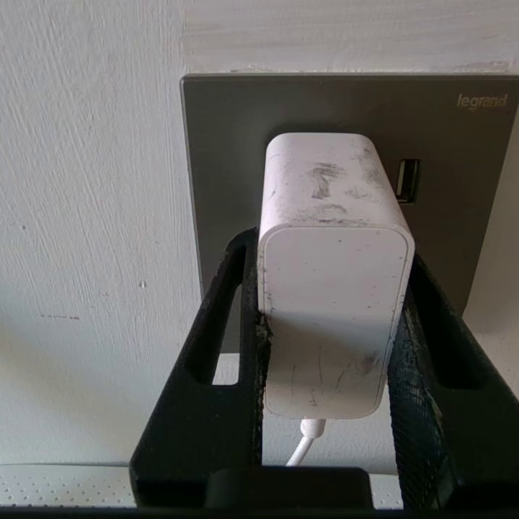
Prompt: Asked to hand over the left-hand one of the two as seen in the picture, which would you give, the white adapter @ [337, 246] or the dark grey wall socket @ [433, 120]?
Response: the white adapter

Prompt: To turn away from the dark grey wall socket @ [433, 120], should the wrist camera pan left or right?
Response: left

